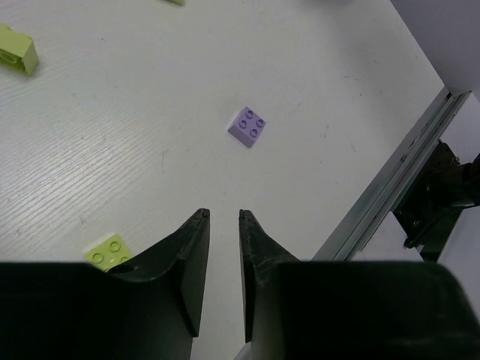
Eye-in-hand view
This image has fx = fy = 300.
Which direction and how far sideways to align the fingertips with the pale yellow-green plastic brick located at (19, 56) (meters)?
For the pale yellow-green plastic brick located at (19, 56): 0.175 m to the left.
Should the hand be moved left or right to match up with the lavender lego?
Right!
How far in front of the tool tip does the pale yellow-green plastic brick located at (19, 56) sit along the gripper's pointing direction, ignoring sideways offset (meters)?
0.151 m ahead.
